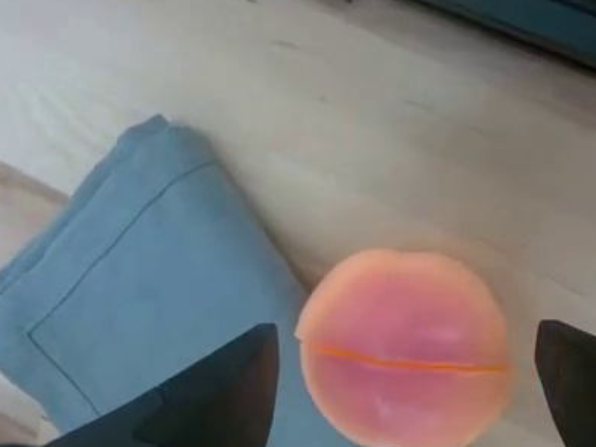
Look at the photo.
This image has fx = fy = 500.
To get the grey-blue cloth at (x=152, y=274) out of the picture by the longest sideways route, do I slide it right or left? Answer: right
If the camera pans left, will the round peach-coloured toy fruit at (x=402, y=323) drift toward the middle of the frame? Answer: no
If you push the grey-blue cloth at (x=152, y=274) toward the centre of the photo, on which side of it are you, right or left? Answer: left
